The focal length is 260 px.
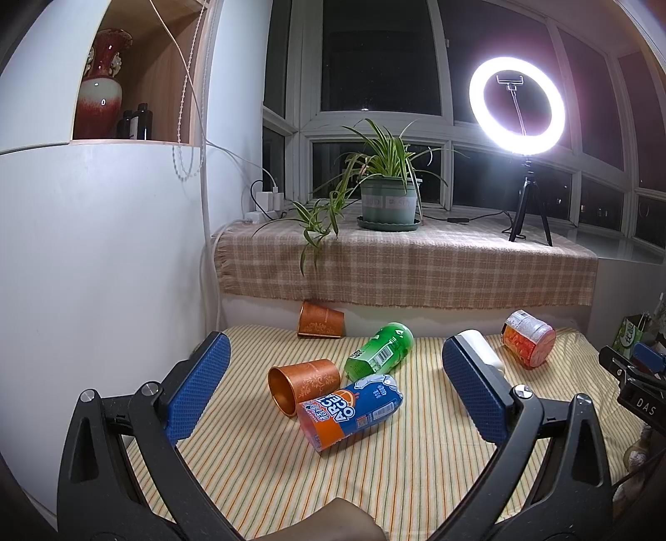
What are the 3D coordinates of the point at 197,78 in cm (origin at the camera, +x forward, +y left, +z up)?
(39.2, 29.7, 40.7)

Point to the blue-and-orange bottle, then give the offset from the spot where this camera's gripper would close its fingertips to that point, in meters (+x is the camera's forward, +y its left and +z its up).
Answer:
(354, 412), offset (0.128, -0.024, -0.137)

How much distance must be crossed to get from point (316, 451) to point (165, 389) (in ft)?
0.88

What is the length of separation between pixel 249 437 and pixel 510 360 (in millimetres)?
472

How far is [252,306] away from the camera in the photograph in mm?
555

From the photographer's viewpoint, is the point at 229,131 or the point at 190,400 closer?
the point at 190,400

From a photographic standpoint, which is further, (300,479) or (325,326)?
(325,326)

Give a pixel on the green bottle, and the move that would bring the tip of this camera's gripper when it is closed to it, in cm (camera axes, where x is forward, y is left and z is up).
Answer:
(381, 352), offset (24.0, -7.3, -10.1)

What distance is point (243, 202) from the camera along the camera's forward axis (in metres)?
0.67

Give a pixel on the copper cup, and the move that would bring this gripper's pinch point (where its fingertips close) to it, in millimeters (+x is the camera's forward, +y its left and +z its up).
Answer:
(304, 385), offset (172, 37, -122)

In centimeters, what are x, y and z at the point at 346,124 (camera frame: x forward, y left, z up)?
(111.1, -6.0, 67.5)

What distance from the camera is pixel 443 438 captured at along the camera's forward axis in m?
0.26

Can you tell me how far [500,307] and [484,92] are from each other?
1.710 feet

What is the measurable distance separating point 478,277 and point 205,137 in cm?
64.3

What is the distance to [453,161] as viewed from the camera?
3.627ft

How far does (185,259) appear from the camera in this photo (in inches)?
18.11

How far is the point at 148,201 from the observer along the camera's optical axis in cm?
34.3

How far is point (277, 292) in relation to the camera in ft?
1.74

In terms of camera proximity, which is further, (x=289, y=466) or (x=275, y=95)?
(x=275, y=95)

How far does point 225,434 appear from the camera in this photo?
0.862 ft
